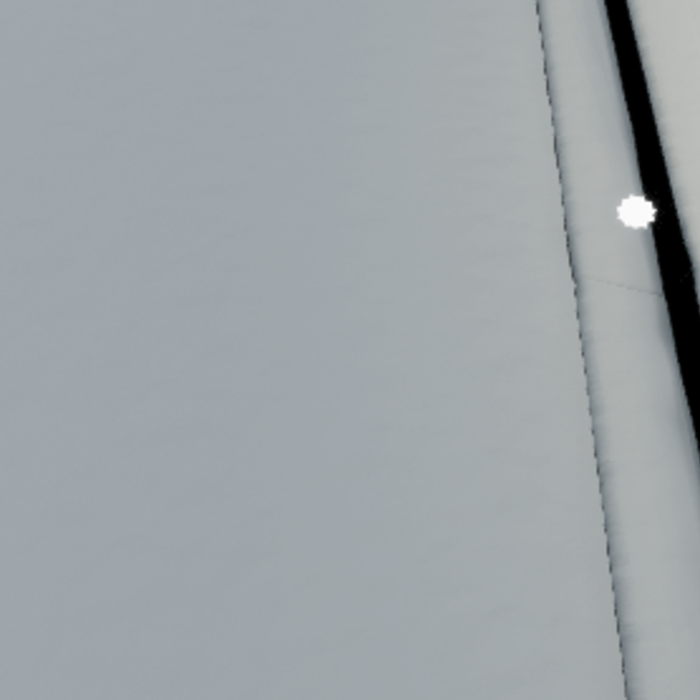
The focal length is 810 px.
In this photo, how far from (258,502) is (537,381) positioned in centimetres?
135

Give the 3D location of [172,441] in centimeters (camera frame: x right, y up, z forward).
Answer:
(-64, -33, 277)

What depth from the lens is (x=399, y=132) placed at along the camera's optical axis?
4.19m

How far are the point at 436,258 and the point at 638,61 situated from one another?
1.86 metres

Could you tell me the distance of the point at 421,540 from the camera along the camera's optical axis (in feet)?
9.27

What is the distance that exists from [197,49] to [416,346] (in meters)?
1.97

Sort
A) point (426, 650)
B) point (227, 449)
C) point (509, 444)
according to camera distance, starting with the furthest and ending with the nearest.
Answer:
point (509, 444), point (227, 449), point (426, 650)

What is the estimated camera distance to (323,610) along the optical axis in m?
2.55

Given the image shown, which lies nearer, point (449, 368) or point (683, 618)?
point (683, 618)

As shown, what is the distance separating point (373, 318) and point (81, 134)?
1530 millimetres

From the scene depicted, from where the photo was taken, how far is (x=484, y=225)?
3.94 meters

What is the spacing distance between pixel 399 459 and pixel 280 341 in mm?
656

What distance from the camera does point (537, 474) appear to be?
10.4 ft

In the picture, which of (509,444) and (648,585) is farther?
(509,444)

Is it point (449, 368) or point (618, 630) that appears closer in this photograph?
point (618, 630)

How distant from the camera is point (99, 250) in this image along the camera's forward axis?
126 inches

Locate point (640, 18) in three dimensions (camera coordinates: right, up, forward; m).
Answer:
(1.51, 1.74, 4.87)

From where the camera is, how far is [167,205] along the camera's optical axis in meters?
3.44

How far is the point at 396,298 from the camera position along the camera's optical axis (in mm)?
3501

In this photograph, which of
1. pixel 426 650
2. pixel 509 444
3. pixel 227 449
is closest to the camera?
pixel 426 650

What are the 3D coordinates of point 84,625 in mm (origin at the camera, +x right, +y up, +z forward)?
(-817, -847, 2294)

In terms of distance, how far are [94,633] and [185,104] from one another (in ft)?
8.40

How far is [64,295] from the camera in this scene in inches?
118
